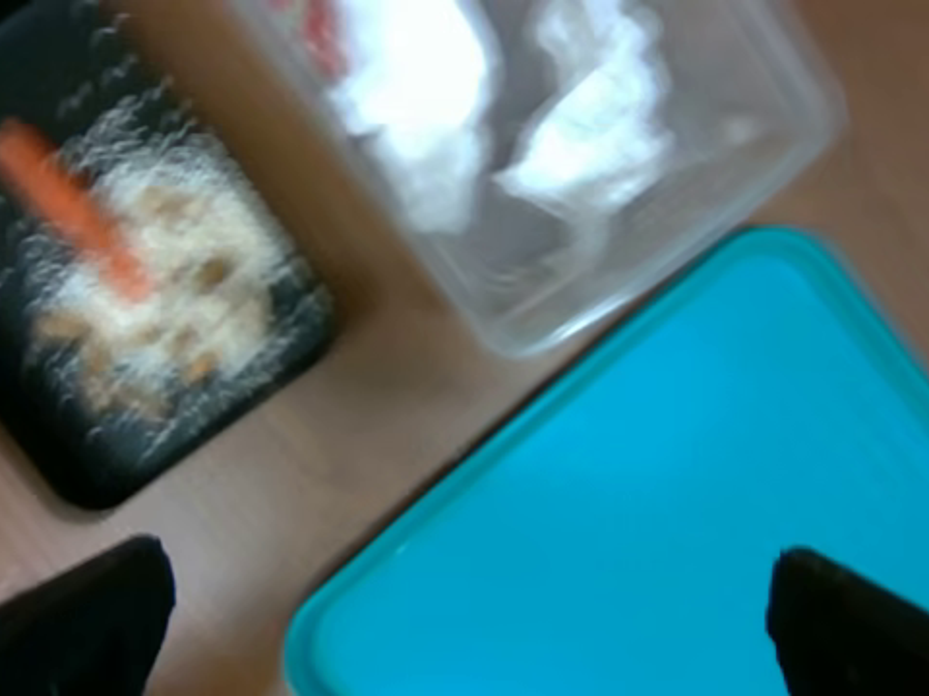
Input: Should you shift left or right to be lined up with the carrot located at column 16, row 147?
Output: left
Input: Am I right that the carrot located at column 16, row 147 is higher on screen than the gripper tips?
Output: yes
